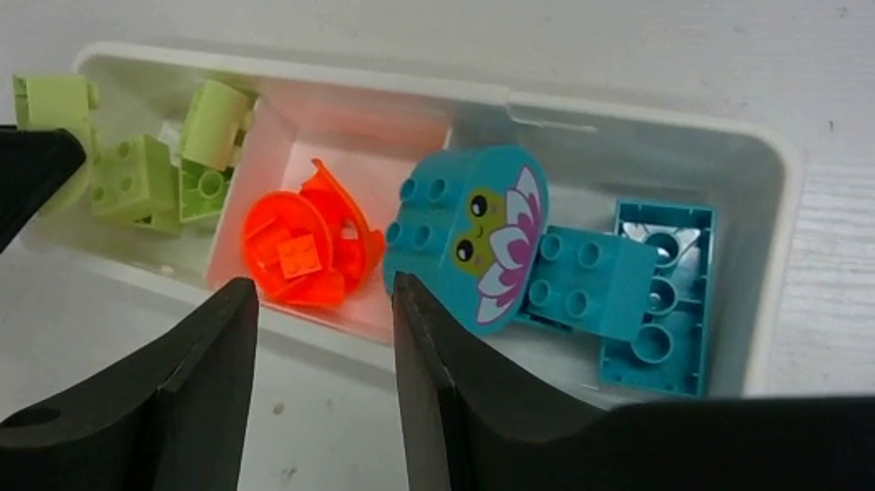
To get the cyan-blue lego located at (663, 359) out of the picture by the shortest sideways route, do I slide it right or left?
right
For someone facing the lens head-on, which arm, left or right, could reach the yellow-green lego located at (219, 110) without crossing their body?
right
If x increases rightward in the image, is the image x of the yellow-green lego located at (219, 110) minus the image x of the cyan-blue lego located at (663, 359) positive or negative?
negative
